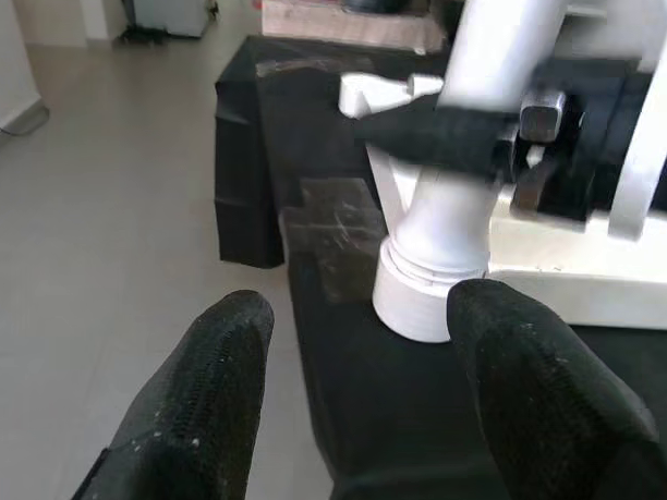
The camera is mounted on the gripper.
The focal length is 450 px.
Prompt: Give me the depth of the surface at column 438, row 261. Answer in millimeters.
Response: 234 millimeters

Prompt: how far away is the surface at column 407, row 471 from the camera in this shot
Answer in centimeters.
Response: 20.4 centimeters

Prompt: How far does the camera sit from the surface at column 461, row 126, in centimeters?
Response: 17.7 centimeters

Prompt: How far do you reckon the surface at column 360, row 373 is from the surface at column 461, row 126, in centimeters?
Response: 14.0 centimeters

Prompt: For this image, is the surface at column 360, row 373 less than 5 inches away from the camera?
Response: no

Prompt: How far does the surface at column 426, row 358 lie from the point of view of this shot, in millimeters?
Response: 254 millimeters

